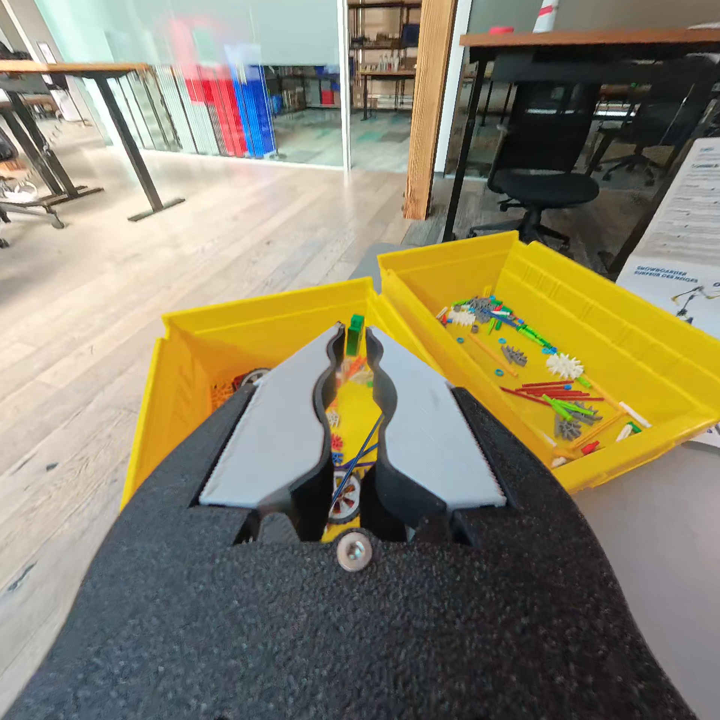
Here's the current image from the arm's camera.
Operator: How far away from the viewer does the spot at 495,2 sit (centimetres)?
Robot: Depth: 252.6 cm.
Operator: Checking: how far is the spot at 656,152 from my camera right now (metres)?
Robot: Around 3.243 m.
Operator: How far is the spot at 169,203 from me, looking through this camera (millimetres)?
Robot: About 2728 mm from the camera.
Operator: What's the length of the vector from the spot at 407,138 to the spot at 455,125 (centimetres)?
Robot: Roughly 171.2 cm in a straight line.
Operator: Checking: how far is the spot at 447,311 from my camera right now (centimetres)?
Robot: Roughly 45.4 cm from the viewpoint.
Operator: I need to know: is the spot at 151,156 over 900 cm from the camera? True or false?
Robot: False
